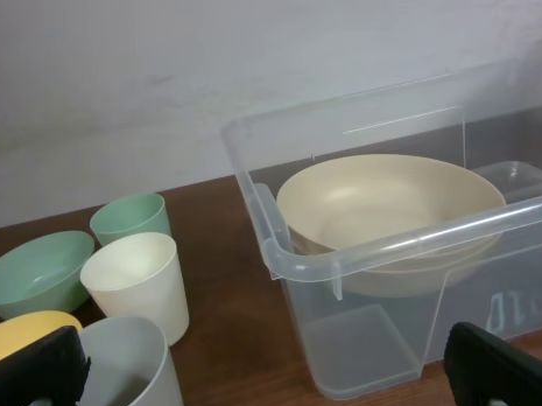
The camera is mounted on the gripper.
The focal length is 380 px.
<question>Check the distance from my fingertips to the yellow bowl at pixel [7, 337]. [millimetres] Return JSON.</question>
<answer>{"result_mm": 317}</answer>
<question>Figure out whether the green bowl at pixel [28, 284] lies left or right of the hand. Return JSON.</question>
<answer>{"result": "left"}</answer>
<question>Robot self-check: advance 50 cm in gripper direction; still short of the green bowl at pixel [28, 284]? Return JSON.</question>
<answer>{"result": false}</answer>
